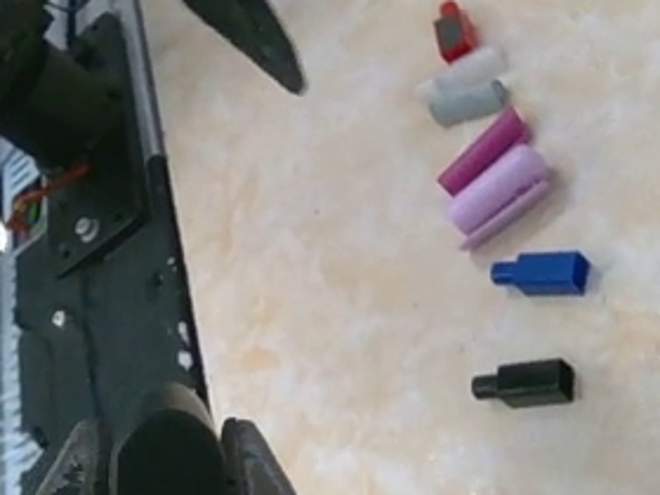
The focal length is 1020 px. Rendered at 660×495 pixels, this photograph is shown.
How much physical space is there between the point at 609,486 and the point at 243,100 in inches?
11.79

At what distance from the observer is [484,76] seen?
44.5 cm

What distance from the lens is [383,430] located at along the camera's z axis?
397 millimetres

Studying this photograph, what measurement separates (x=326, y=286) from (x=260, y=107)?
0.132m

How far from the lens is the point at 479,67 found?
0.448 meters

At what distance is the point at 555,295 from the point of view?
1.252ft

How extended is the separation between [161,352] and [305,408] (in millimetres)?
100

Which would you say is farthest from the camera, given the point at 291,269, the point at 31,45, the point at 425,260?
the point at 31,45

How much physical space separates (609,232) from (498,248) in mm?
43

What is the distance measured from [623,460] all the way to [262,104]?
281mm

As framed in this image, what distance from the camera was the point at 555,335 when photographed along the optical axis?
37.4 centimetres

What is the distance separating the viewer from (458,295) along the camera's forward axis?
16.03 inches

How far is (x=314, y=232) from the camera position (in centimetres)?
47.3

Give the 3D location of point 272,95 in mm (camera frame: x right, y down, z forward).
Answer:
(-32, -79, 540)

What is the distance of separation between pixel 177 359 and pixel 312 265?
0.081 metres

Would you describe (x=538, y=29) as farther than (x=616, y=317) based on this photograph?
Yes

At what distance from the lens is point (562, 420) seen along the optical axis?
0.356 metres

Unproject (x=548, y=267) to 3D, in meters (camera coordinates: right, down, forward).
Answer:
(0.076, 0.008, 0.376)

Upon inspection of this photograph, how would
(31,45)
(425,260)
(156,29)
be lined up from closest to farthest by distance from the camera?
(425,260), (31,45), (156,29)

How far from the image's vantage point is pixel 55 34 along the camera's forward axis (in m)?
0.705

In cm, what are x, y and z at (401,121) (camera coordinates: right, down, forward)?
(3.1, -5.7, 47.3)

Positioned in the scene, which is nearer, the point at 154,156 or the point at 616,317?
the point at 616,317

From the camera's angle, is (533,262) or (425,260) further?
(425,260)
